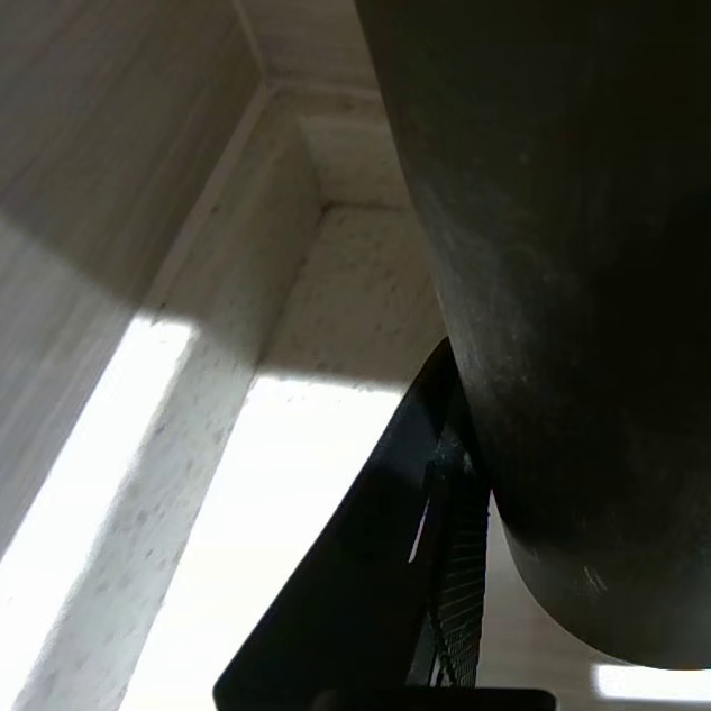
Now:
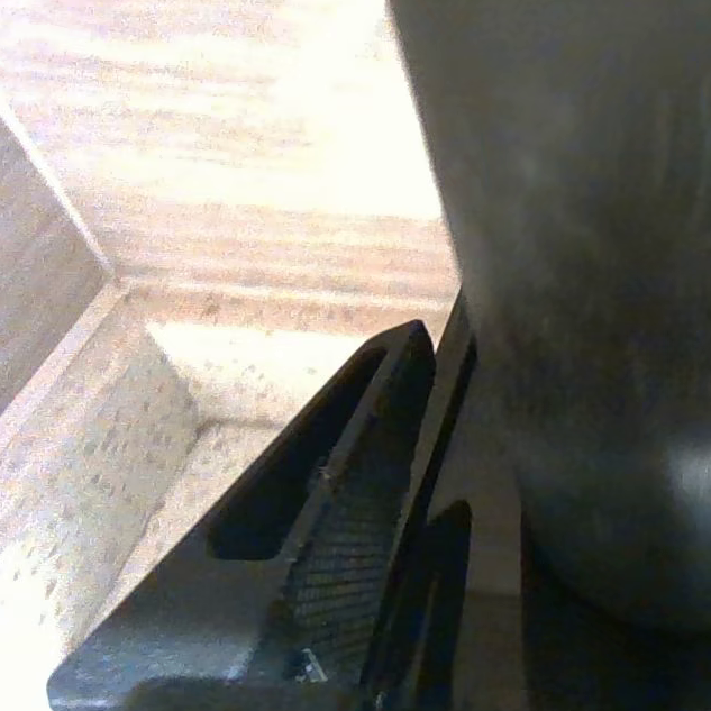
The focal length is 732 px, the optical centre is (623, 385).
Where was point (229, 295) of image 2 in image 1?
[360, 97]
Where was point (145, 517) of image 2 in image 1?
[297, 270]
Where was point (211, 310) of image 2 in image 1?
[347, 107]
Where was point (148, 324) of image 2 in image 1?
[295, 116]
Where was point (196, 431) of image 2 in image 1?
[322, 209]
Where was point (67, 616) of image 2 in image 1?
[262, 329]
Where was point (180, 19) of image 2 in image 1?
out of view
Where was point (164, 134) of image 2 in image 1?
out of view
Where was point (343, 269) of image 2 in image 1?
hidden
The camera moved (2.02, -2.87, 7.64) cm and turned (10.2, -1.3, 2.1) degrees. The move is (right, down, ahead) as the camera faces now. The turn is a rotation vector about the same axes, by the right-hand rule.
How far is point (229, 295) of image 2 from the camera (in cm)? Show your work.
Match in image 1: (360, 97)
Lens distortion: small
With the camera's turn undone = (360, 97) rotated by (-10.2, 1.3, -2.1) degrees = (384, 249)
Disparity in x = 384 - 229 = 155 px
Pixels from centre = 384 - 623 = -239 px
Depth = (focal length * move right - pixels from centre * move ahead) / disparity = (732 * 2.02 - (-239) * 7.64) / 155 = (1478.64 - (-1825.96)) / 155 = 3304.6 / 155 = 21.3 cm
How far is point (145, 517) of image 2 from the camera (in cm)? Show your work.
Match in image 1: (297, 270)
Lens distortion: small
With the camera's turn undone = (297, 270) rotated by (-10.2, 1.3, -2.1) degrees = (318, 413)
Disparity in x = 318 - 145 = 173 px
Pixels from centre = 318 - 623 = -305 px
Depth = (focal length * move right - pixels from centre * move ahead) / disparity = (732 * 2.02 - (-305) * 7.64) / 173 = (1478.64 - (-2330.2)) / 173 = 3808.84 / 173 = 22.0 cm
